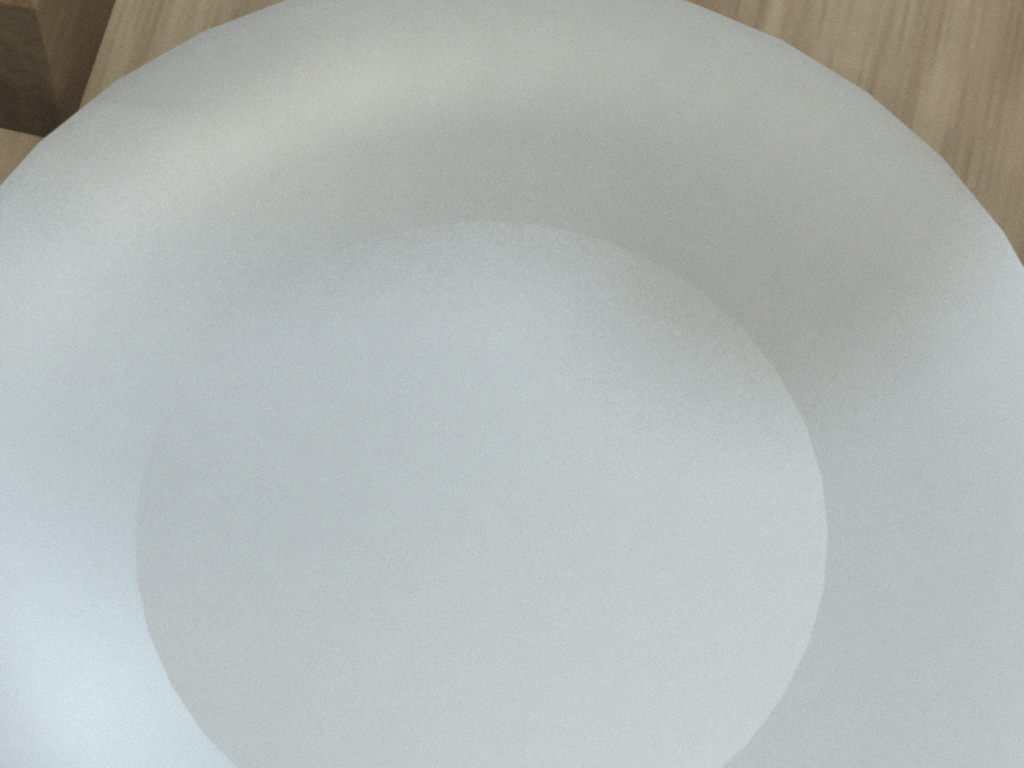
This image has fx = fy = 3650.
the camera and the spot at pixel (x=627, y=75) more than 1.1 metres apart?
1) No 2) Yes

1) No

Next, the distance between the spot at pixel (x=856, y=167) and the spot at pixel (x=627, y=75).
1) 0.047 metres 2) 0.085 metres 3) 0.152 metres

1) 0.047 metres

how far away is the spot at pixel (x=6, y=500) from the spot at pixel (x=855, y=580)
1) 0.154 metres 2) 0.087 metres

1) 0.154 metres

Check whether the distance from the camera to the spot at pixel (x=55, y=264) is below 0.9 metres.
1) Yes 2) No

1) Yes

